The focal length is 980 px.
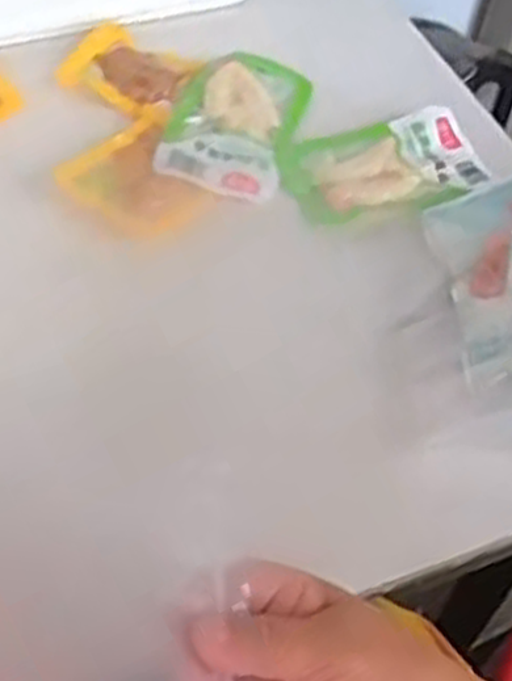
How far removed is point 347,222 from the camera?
638 millimetres

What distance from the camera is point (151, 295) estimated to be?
22.32 inches

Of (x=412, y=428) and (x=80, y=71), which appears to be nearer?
(x=412, y=428)

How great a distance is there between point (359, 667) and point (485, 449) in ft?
0.737

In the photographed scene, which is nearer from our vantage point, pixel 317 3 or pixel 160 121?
pixel 160 121

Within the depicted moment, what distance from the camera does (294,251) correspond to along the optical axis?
618 millimetres

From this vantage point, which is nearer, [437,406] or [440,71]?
[437,406]

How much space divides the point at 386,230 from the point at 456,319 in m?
0.086

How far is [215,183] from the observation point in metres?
0.654

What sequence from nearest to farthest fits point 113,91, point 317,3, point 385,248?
point 385,248 → point 113,91 → point 317,3

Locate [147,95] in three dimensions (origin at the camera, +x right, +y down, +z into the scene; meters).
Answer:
(-0.075, -0.169, 0.706)

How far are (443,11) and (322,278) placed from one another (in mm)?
844

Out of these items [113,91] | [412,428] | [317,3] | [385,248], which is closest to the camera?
[412,428]

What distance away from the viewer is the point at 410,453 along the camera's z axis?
1.707 ft

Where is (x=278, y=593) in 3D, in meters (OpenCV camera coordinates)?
(0.009, 0.093, 0.353)

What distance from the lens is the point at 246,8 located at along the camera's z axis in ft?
2.750

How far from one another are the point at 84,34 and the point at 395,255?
0.296 metres

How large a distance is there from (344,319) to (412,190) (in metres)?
0.132

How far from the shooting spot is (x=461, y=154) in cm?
69.9

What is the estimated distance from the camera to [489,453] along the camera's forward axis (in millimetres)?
528

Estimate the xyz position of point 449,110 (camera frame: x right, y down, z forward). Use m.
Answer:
(0.136, -0.160, 0.711)

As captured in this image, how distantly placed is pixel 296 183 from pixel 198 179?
65 mm

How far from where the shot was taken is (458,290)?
592 mm
